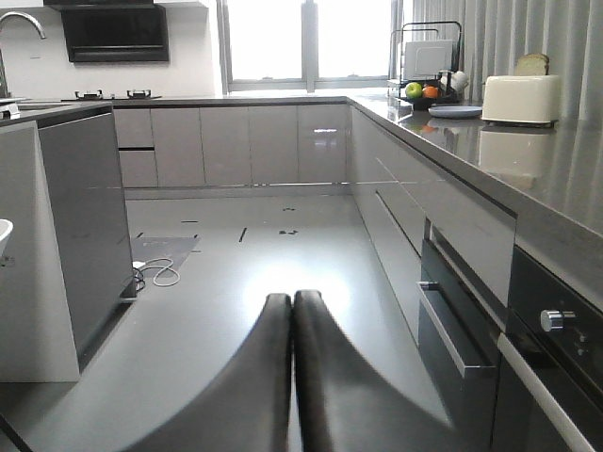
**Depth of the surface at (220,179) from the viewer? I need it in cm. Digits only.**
398.2

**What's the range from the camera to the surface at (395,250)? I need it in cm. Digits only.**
199.3

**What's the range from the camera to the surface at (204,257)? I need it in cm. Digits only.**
269.4

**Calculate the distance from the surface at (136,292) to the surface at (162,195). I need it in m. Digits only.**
1.916

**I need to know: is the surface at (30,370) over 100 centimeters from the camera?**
Yes.

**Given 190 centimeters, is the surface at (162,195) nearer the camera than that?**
No.

